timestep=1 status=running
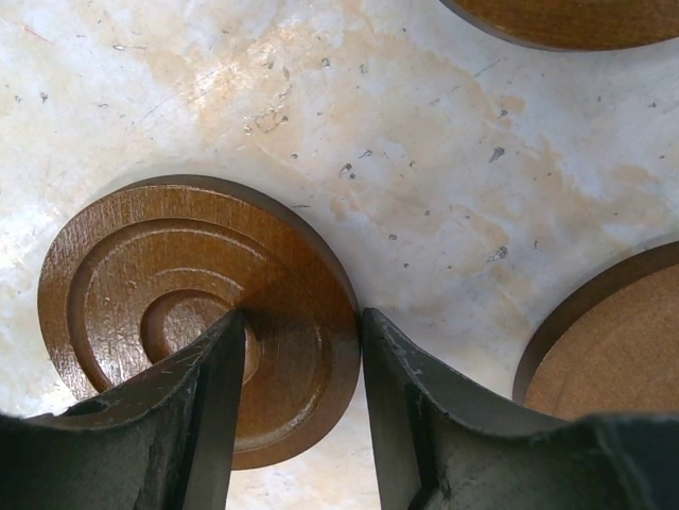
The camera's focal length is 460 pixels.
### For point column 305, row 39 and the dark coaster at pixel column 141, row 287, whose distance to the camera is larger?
dark coaster at pixel column 141, row 287

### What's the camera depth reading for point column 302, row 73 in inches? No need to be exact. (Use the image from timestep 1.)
5

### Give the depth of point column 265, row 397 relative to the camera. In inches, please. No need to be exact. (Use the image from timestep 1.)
6

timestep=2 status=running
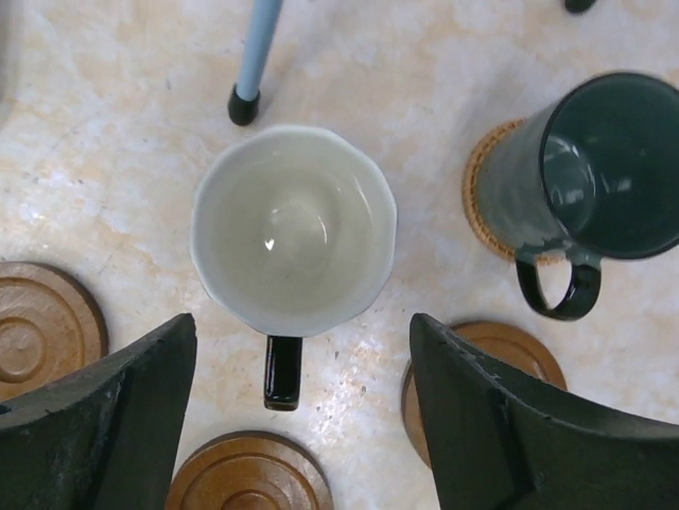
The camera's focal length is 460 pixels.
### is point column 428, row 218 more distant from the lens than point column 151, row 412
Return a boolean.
True

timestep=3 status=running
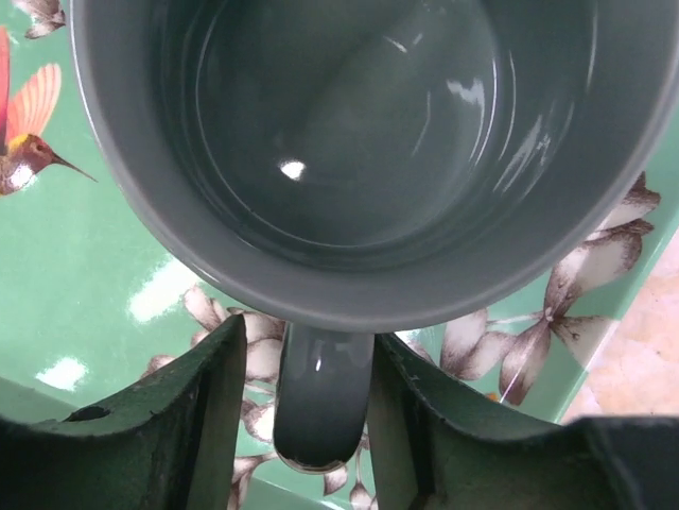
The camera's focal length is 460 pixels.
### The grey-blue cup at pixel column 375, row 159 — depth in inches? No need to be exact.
5

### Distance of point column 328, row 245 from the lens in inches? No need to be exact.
5

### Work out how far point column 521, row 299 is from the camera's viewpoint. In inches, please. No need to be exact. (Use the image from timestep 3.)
6

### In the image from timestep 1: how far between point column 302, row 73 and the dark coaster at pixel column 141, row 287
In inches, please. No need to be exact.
3

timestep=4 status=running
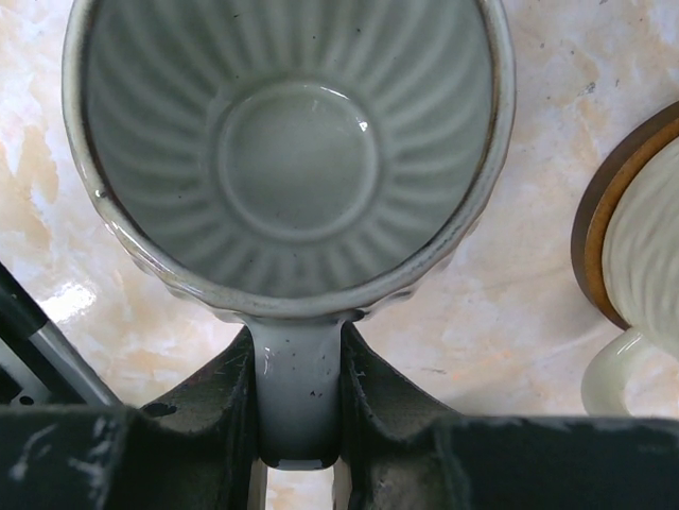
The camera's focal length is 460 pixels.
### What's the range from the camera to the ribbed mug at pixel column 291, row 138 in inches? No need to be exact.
6

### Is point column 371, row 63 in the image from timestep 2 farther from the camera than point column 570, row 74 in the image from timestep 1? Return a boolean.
True

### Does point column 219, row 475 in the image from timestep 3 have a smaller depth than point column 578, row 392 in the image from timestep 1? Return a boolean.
True

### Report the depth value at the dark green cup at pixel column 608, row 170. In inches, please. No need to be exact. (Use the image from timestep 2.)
11

